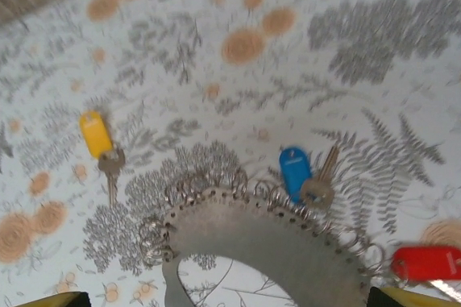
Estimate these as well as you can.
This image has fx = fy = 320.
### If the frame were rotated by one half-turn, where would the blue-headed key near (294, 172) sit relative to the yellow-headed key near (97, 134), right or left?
left

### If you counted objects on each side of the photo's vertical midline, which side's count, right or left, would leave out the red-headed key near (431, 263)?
left

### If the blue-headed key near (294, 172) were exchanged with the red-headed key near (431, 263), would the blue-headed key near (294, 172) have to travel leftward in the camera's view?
no

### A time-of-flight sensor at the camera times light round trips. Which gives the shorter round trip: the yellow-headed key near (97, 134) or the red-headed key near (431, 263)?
the red-headed key

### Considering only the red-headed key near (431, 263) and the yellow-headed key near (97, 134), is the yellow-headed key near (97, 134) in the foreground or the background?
the background

